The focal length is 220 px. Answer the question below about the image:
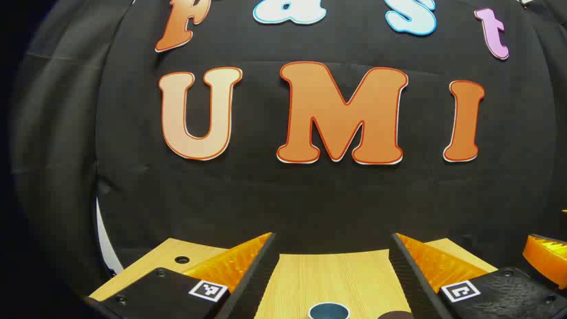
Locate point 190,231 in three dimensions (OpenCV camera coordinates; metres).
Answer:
(-0.376, 0.319, 0.764)

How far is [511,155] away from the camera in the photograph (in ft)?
1.623

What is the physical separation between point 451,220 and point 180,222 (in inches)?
39.50

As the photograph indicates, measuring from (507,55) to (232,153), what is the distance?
1.150 metres

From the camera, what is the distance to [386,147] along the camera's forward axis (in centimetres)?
58.7

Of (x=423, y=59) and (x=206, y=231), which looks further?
(x=206, y=231)

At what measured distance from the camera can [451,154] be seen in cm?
54.1

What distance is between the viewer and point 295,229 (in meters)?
0.690

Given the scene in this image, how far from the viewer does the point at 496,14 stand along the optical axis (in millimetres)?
375

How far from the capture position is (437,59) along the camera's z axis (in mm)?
498

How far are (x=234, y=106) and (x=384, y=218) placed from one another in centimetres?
61.6

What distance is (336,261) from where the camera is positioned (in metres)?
0.677

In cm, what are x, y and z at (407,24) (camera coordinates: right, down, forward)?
(37.0, -49.1, 48.7)

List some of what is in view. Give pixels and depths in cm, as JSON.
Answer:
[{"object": "table", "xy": [308, 280], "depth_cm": 59.0}]

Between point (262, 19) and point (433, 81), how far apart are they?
59.2 centimetres

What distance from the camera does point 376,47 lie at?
20.74 inches
